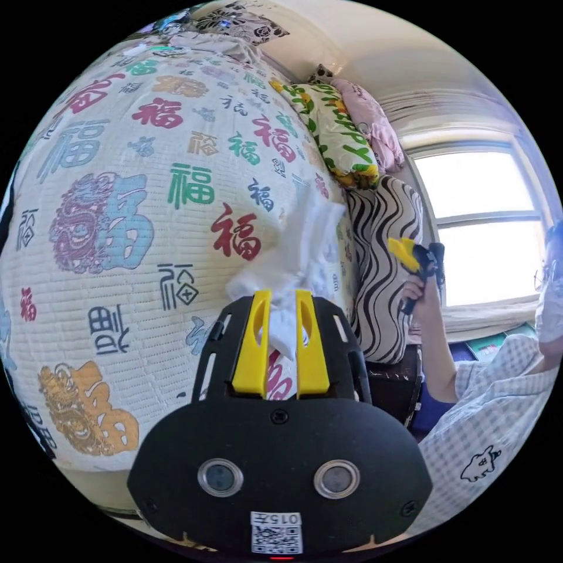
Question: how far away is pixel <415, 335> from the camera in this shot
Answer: About 87.8 cm.

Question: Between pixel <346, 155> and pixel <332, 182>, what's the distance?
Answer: About 19.0 cm.

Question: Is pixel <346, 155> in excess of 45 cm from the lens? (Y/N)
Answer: Y.

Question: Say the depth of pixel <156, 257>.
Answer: About 21.7 cm.

